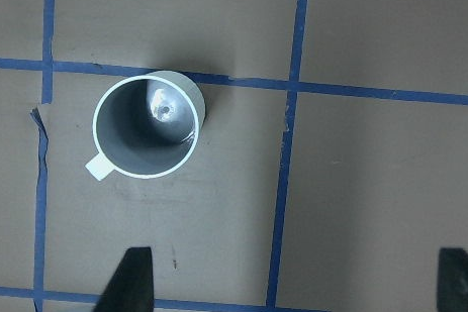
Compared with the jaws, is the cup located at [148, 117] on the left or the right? left
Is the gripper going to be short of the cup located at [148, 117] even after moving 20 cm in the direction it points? Yes.
